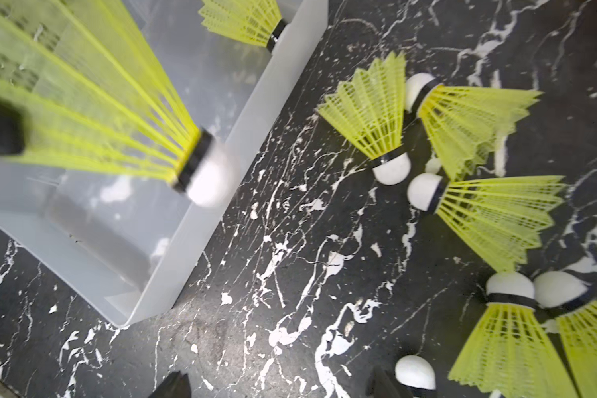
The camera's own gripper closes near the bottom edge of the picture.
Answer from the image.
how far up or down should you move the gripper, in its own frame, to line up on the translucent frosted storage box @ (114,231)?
Down 1.1 in
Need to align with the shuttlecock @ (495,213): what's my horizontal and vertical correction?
Right 5.3 in, up 0.9 in
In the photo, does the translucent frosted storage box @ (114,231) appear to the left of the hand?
Yes
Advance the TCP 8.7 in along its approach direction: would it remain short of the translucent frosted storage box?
No
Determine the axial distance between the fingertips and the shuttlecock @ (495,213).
3.7 in
